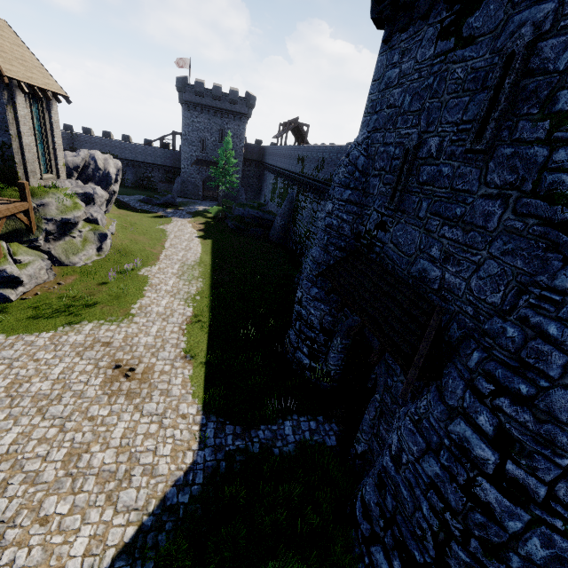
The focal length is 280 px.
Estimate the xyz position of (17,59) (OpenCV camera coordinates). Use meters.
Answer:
(-15.41, -12.95, 16.41)

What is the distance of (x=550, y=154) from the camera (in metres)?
4.68

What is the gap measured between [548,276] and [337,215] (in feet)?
24.6

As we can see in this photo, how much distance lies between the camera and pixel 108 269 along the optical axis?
1856cm

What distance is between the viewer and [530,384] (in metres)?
4.42

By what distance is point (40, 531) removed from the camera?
252 inches

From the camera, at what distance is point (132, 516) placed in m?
7.07

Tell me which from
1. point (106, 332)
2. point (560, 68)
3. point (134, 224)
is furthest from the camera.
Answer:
point (134, 224)

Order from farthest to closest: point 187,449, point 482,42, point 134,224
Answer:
point 134,224 → point 187,449 → point 482,42

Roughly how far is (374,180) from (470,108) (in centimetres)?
368

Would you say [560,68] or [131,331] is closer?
[560,68]

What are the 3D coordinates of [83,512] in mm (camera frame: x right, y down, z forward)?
(-4861, 5551, 6898)

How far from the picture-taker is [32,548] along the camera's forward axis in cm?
613

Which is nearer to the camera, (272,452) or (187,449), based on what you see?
(187,449)

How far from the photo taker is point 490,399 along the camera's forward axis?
4.88 meters

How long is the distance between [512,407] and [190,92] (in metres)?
52.0

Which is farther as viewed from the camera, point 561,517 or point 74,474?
point 74,474

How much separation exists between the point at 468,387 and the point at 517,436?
3.42ft

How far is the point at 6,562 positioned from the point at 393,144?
1398 cm

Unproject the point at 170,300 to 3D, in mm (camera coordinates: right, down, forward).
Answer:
(-6587, 956, 16531)

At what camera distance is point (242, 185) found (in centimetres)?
5294

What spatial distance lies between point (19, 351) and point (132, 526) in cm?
843

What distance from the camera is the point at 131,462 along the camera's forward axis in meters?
8.10
